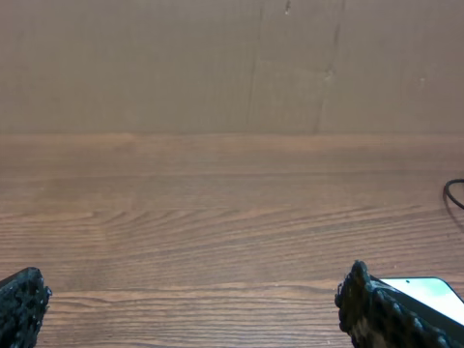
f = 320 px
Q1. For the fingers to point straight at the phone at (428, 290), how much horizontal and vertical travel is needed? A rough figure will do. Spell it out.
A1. right twenty-two centimetres; down sixteen centimetres

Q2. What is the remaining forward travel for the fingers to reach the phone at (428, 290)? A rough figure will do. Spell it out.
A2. fifteen centimetres

